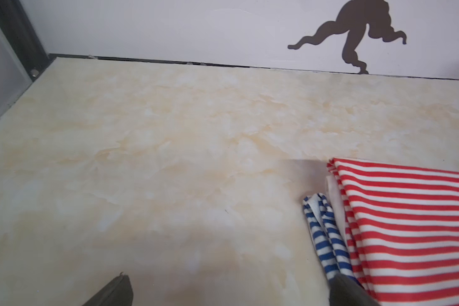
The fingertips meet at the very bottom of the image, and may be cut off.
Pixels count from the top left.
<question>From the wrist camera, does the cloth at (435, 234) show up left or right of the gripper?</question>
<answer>Hmm, right.</answer>
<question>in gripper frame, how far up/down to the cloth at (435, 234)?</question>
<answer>Move 1.4 in down.</answer>
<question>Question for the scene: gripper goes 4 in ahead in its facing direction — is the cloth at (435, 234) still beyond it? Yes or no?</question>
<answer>no</answer>
